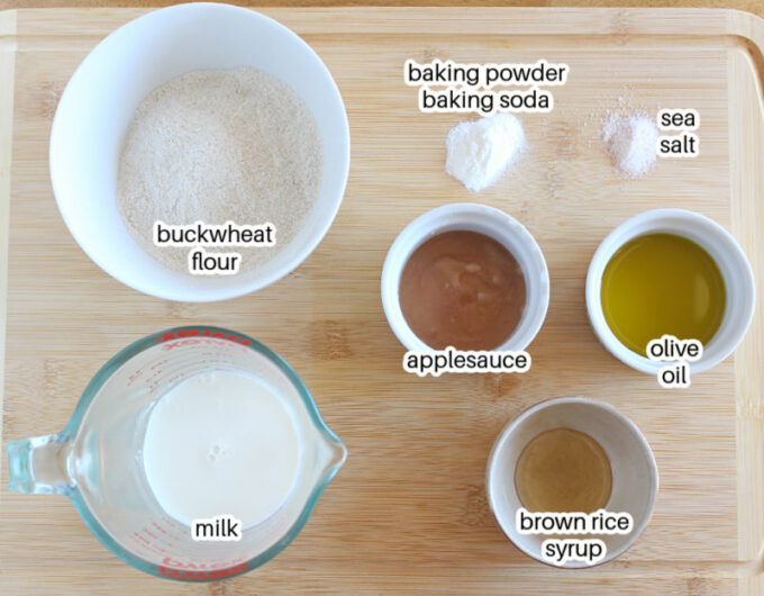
Question: What's the actual width across the white milk at pixel [221, 449]?
Answer: 83 mm

Question: What's the actual width across the pile of sea salt at pixel [631, 144]?
Answer: 35 mm

Question: What's the actual width across the glass measuring cup at pixel [118, 454]?
Answer: 171 mm

